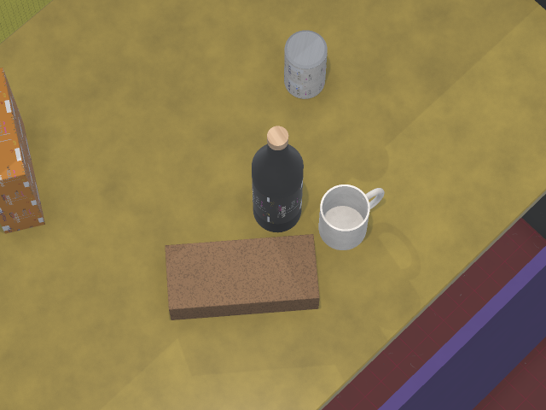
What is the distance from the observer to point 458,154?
2566mm

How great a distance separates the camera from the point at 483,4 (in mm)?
2656

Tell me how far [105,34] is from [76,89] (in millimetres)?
107

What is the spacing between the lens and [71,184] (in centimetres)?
254.8

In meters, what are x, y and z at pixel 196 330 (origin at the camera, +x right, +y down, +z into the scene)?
(-0.116, 0.191, 2.467)

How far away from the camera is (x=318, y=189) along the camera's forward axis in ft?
8.35

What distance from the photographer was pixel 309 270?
2.44m

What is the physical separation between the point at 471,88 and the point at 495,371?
64.5 cm

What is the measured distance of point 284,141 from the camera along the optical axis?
2.25 meters

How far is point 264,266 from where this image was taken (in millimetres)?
2439

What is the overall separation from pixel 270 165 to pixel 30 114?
0.48 metres

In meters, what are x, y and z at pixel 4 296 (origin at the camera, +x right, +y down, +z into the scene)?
(-0.412, 0.141, 2.485)

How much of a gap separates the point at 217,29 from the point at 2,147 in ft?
1.55

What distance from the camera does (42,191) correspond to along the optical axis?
8.346 feet
